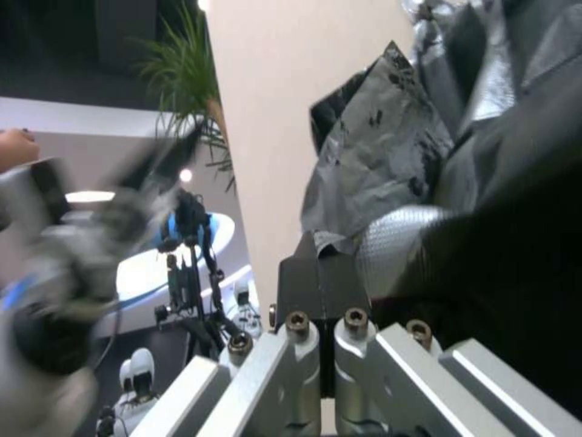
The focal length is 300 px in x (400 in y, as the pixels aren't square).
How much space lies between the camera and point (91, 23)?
2826 millimetres

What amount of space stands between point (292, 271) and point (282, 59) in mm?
508

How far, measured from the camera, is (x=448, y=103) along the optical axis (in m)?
0.226

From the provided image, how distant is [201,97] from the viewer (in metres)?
1.390

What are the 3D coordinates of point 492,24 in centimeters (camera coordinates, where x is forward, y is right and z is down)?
(20.5, 14.2, -10.4)

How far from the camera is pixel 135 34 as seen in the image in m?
2.975

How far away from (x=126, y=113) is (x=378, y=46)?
3.487 m

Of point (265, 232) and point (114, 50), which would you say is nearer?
point (265, 232)

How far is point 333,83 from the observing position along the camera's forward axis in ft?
1.420

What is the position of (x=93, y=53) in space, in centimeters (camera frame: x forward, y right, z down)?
(293.7, -199.7, -127.0)

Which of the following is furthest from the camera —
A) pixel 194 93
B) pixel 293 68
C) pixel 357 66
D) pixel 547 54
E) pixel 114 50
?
pixel 114 50

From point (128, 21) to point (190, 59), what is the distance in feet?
6.969

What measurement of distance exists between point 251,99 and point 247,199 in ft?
0.596

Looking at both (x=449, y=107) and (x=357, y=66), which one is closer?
(x=449, y=107)

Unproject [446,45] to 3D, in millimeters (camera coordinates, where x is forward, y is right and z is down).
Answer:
(237, 126, -107)

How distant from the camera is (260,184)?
664 millimetres

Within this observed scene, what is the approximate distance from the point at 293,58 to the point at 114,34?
10.432 ft

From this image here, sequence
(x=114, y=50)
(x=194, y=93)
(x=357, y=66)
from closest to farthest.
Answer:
(x=357, y=66)
(x=194, y=93)
(x=114, y=50)

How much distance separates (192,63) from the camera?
1355 mm

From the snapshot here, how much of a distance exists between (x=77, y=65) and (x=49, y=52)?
0.224 metres

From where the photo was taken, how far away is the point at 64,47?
9.244 feet

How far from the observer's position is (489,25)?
20.7 cm

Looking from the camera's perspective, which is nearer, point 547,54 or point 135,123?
point 547,54
